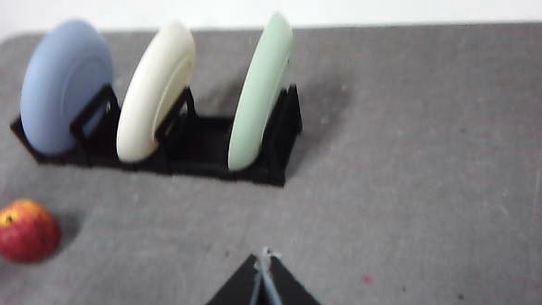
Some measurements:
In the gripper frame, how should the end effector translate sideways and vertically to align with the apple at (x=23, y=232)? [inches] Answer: Left 10.9 in; down 6.0 in.
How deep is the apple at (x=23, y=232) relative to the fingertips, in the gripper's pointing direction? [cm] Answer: Approx. 31.0 cm.
